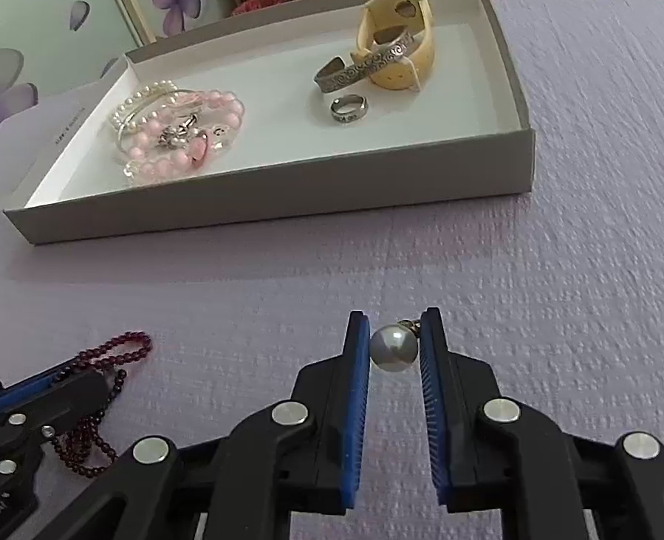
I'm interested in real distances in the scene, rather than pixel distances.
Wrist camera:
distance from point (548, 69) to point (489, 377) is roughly 222 mm
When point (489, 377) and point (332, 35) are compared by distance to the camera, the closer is point (489, 377).
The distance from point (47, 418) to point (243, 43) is 320 mm.
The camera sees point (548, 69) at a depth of 232 mm.
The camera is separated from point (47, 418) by 144 mm.
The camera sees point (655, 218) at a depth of 155 mm.
